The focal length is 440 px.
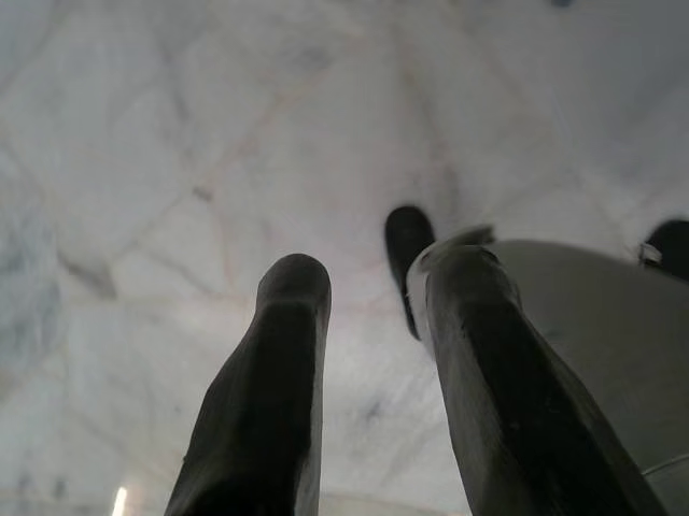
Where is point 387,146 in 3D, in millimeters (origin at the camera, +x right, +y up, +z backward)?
(51, 146, -582)

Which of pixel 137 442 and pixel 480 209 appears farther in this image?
pixel 137 442

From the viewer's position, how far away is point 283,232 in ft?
2.024

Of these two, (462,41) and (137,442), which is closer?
(462,41)

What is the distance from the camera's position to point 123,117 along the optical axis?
2.044 feet

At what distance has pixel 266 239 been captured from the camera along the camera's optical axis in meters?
0.622

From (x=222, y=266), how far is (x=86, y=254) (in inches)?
8.49

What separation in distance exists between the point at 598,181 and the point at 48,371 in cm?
86.4

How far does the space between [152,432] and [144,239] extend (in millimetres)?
314

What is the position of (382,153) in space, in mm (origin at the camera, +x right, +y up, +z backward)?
(46, 138, -584)

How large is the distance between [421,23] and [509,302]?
582 mm

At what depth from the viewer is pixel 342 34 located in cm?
57.9

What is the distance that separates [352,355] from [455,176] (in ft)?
0.938

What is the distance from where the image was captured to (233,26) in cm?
58.9

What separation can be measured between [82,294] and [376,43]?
0.568 meters

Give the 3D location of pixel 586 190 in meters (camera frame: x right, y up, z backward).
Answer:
(0.308, 0.086, -0.565)

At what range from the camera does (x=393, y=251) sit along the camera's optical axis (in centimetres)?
59.1

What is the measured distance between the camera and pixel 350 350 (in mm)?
630

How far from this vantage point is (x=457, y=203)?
58.2 centimetres

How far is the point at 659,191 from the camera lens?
0.560 m
